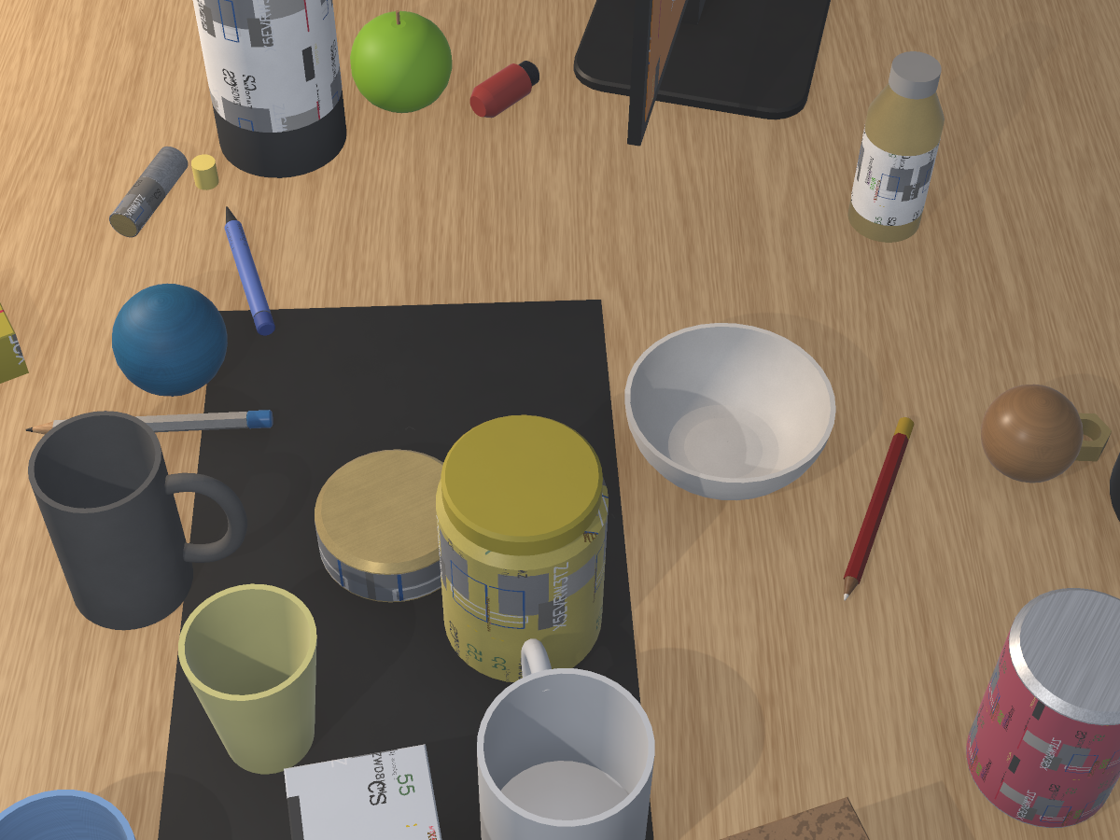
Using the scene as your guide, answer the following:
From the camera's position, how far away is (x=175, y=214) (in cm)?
111.6

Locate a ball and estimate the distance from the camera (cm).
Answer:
(169, 340), 96.2 cm

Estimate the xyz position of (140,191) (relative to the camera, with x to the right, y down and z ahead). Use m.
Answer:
(-0.274, -0.149, 1.099)

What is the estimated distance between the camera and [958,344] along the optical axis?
1049 millimetres

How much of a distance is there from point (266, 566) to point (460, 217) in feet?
0.989

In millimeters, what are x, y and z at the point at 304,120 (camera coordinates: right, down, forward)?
(-169, -198, 1111)

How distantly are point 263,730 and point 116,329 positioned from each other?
28.7 centimetres

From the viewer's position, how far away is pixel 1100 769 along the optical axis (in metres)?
0.791

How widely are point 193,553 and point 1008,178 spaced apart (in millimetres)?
609

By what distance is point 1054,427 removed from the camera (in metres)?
0.939

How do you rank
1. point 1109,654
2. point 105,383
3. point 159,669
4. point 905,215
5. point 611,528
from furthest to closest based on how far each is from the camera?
point 905,215, point 105,383, point 611,528, point 159,669, point 1109,654

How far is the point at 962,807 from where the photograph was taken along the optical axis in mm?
845

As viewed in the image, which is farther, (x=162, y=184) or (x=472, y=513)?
(x=162, y=184)

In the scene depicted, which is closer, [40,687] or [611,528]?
[40,687]

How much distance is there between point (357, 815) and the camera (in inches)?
29.74

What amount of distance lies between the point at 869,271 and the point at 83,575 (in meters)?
0.529

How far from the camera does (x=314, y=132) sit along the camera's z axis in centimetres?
112.2

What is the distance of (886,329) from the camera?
1.057 metres

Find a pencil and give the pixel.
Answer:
[877,506]
